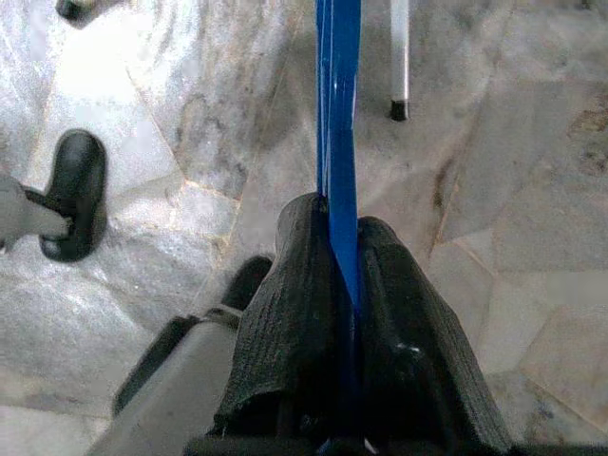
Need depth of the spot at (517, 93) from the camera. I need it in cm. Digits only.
63.0
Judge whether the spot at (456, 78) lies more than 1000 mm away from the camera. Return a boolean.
false
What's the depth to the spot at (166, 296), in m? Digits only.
0.619
